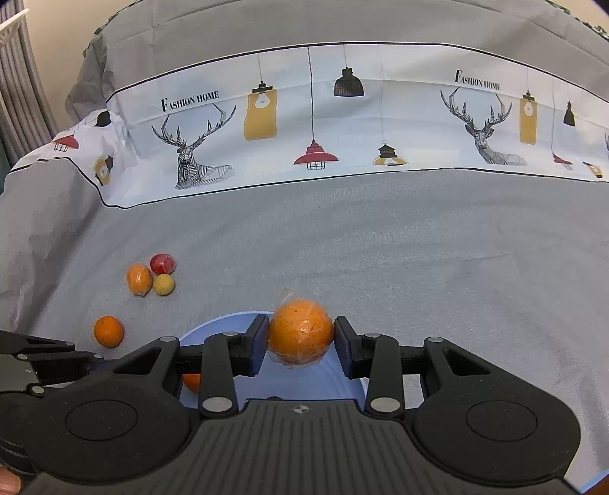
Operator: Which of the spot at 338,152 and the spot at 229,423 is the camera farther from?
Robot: spot at 338,152
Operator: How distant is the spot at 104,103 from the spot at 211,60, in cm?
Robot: 33.7
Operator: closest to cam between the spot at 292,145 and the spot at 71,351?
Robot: spot at 71,351
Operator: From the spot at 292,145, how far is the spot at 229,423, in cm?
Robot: 51.9
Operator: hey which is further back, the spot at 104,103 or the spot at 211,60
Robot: spot at 104,103
